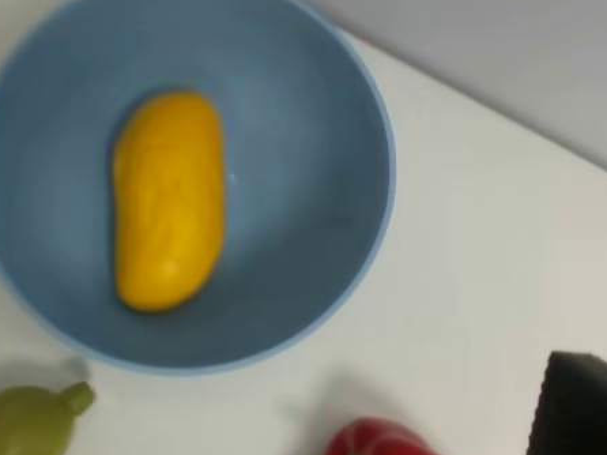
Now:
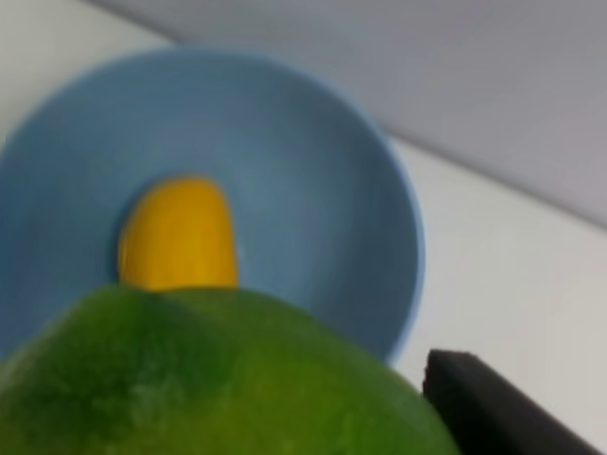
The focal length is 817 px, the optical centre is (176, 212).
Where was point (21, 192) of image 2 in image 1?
[23, 102]
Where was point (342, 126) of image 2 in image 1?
[332, 57]
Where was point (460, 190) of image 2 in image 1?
[446, 111]
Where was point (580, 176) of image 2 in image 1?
[560, 108]
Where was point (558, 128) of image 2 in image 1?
[543, 65]
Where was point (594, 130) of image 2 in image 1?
[576, 71]
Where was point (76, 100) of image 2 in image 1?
[78, 14]
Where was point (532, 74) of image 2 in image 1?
[522, 16]
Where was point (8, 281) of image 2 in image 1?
[11, 187]
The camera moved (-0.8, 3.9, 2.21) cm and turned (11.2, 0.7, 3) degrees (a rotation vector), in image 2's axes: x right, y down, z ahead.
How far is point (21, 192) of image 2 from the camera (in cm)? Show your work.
In image 1: (23, 102)
Lens distortion: small
Corrected for the turn = (23, 102) rotated by (-11.2, -0.7, -3) degrees = (12, 271)
Parallax in y = 271 - 192 = 79 px
Pixels from centre = 271 - 212 = 59 px
Depth = (focal length × move down - pixels from centre × move ahead) / parallax = (817 × 3.9 - 59 × 2.21) / 79 = (3186.3 - 130.39) / 79 = 3055.91 / 79 = 38.7 cm
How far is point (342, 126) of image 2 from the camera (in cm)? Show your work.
In image 1: (332, 57)
Lens distortion: small
Corrected for the turn = (332, 57) rotated by (-11.2, -0.7, -3) degrees = (315, 211)
Parallax in y = 211 - 126 = 85 px
Pixels from centre = 211 - 212 = -1 px
Depth = (focal length × move down - pixels from centre × move ahead) / parallax = (817 × 3.9 - (-1) × 2.21) / 85 = (3186.3 - (-2.21)) / 85 = 3188.51 / 85 = 37.5 cm
